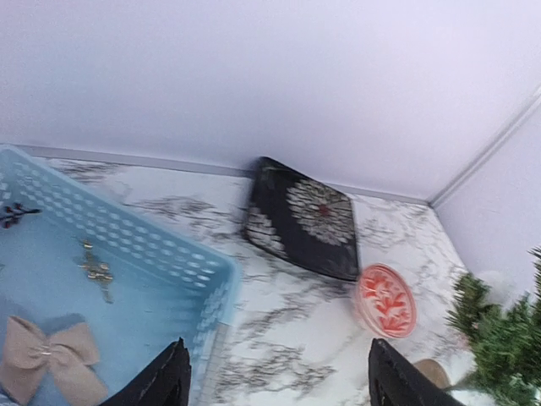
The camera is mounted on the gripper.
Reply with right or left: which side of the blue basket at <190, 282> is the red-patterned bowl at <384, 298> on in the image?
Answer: Right
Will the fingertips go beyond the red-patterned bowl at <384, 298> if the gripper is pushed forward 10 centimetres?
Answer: No
